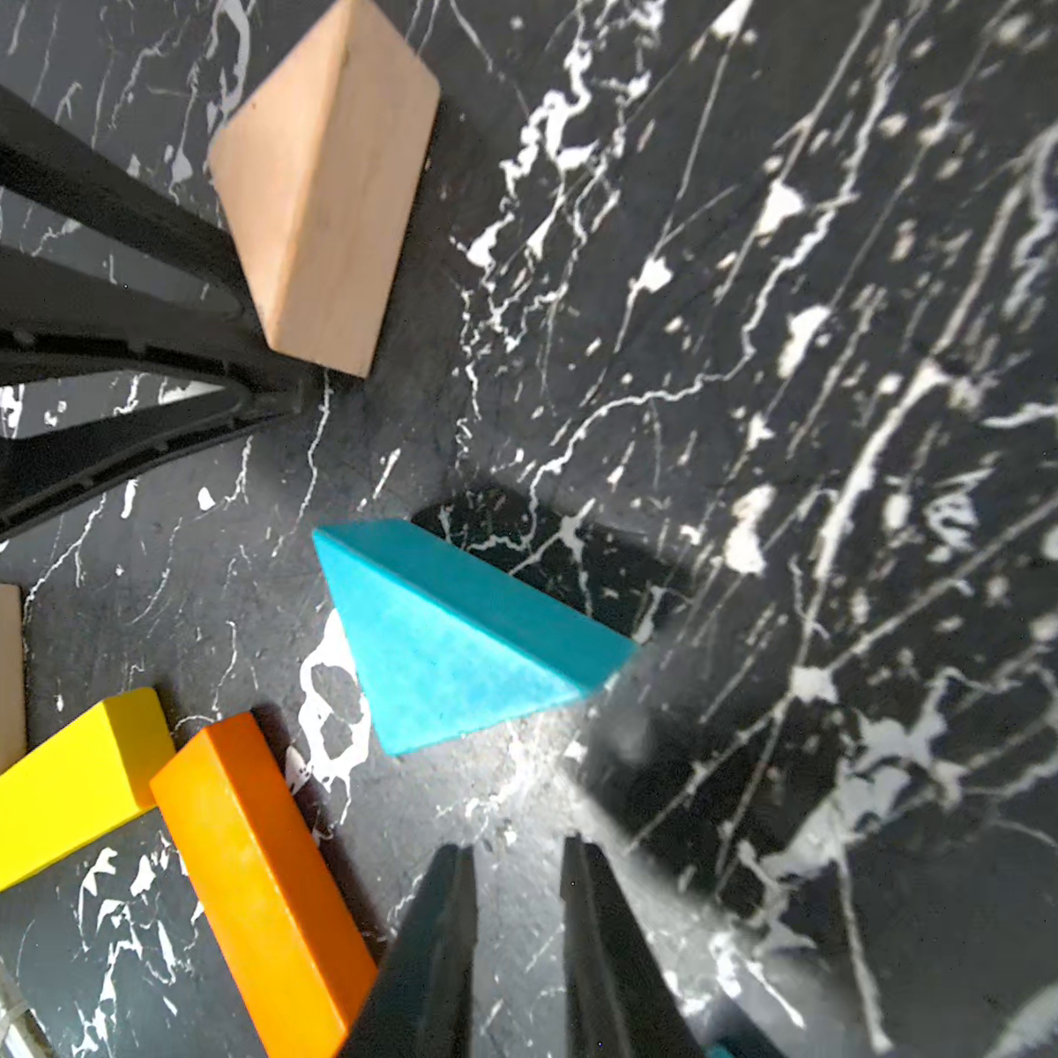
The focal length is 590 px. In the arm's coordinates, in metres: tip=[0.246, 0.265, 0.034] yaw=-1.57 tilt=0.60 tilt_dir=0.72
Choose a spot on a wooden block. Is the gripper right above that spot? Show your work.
Wooden block: pixel (319, 152)
Spot straight below the gripper: (578, 805)
Error right in the picture ≈ -0.038 m
Error up in the picture ≈ 0.113 m
Picture right, in the arm's axes = (cos(yaw), sin(yaw)) = (cos(-1.57), sin(-1.57)) = (0.001, -1.000)
Picture up, in the arm's axes = (-sin(yaw), cos(yaw)) = (1.000, 0.001)
Move = error right · picture right + error up · picture up = -0.038 · (0.001, -1.000) + 0.113 · (1.000, 0.001) = (0.113, 0.038) m
New position = tip + move = (0.246, 0.265) + (0.113, 0.038) = (0.359, 0.303) m
Length of the move = √(0.113² + 0.038²) = 0.119 m
Lined up (within 0.02 m)? 0.119 ≥ 0.02, so no
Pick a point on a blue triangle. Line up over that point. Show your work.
Blue triangle: pixel (472, 651)
Spot straight below the gripper: (578, 805)
Error right in the picture ≈ -0.007 m
Error up in the picture ≈ 0.034 m
Picture right, in the arm's axes = (cos(yaw), sin(yaw)) = (cos(-1.57), sin(-1.57)) = (0.001, -1.000)
Picture up, in the arm's axes = (-sin(yaw), cos(yaw)) = (1.000, 0.001)
Move = error right · picture right + error up · picture up = -0.007 · (0.001, -1.000) + 0.034 · (1.000, 0.001) = (0.034, 0.007) m
New position = tip + move = (0.246, 0.265) + (0.034, 0.007) = (0.280, 0.272) m
Length of the move = √(0.034² + 0.007²) = 0.035 m
Lined up to begin with (within 0.02 m)? 0.035 ≥ 0.02, so no
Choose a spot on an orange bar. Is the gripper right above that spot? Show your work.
Orange bar: pixel (278, 916)
Spot straight below the gripper: (578, 805)
Error right in the picture ≈ -0.067 m
Error up in the picture ≈ -0.032 m
Picture right, in the arm's axes = (cos(yaw), sin(yaw)) = (cos(-1.57), sin(-1.57)) = (0.001, -1.000)
Picture up, in the arm's axes = (-sin(yaw), cos(yaw)) = (1.000, 0.001)
Move = error right · picture right + error up · picture up = -0.067 · (0.001, -1.000) + (-0.032) · (1.000, 0.001) = (-0.032, 0.067) m
New position = tip + move = (0.246, 0.265) + (-0.032, 0.067) = (0.214, 0.332) m
Length of the move = √((-0.032)² + 0.067²) = 0.074 m
Lined up (within 0.02 m)? 0.074 ≥ 0.02, so no
